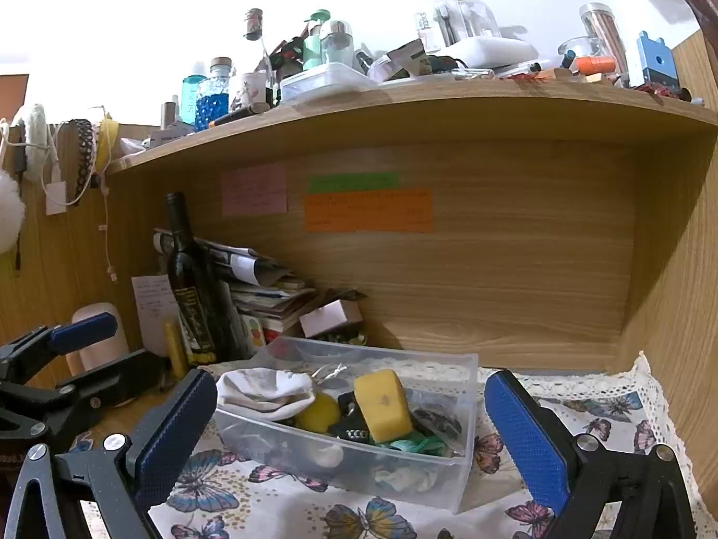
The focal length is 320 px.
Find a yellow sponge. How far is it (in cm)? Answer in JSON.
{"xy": [382, 403], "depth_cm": 24.8}
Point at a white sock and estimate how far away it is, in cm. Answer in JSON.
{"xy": [264, 390], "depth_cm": 29.0}
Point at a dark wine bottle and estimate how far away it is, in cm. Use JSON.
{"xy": [194, 289], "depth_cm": 39.8}
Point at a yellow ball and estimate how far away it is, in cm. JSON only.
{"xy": [318, 412], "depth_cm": 31.3}
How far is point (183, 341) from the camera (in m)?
0.476
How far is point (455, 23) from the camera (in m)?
0.309
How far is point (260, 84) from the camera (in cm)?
30.0
